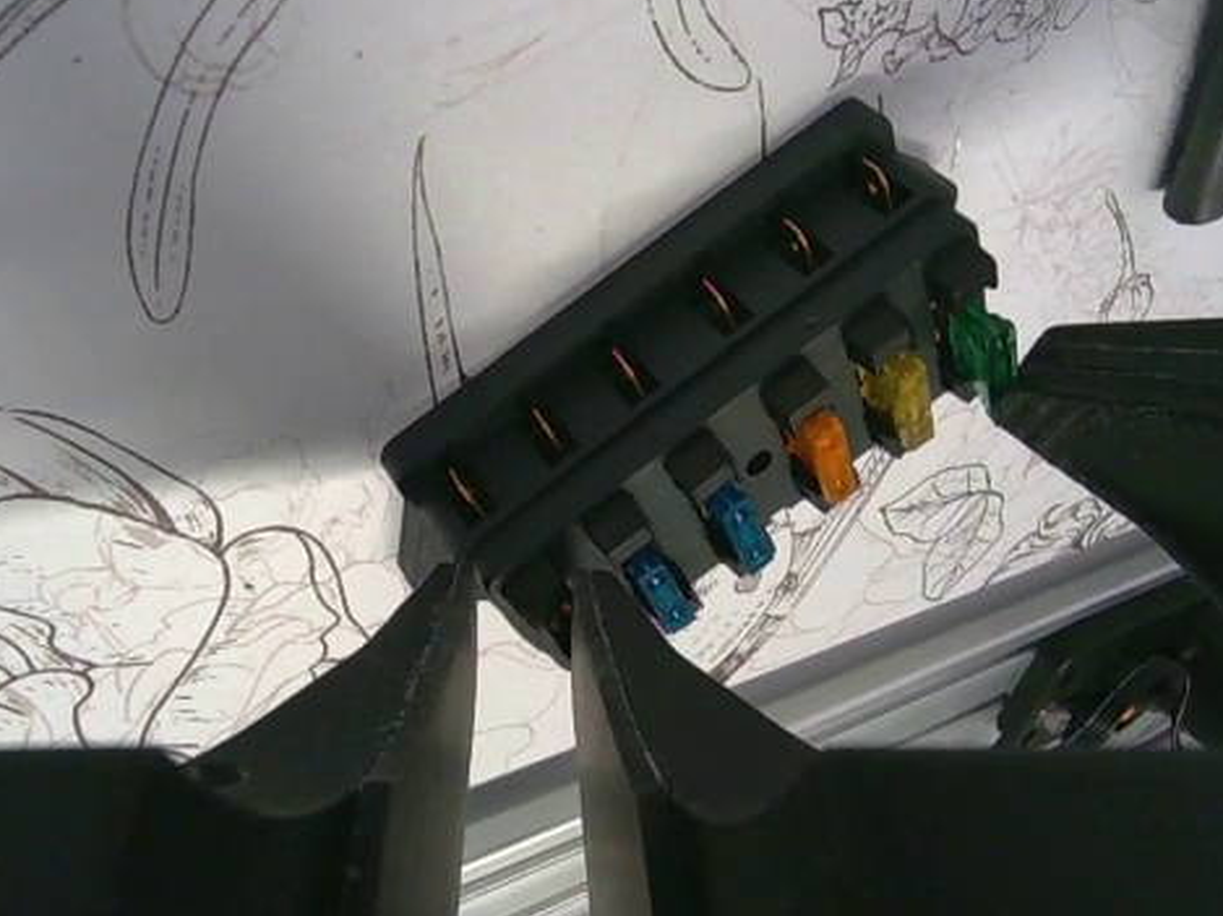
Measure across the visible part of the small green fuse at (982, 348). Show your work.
Physical size ≈ 1.0 cm
Edges: (960, 372), (1009, 322)
Size in the image = √((1009 - 960)² + (372 - 322)²) = 70 px
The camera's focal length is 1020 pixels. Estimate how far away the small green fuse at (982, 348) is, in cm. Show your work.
Depth = focal length × physical size / size in the image = 1020 × 1.0 / 70 = 14.6 cm
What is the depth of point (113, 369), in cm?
13.0
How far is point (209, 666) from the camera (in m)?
0.172
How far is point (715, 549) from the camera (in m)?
0.162
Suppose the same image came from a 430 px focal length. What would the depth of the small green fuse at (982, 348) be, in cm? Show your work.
Depth = focal length × physical size / size in the image = 430 × 1.0 / 70 = 6.1 cm
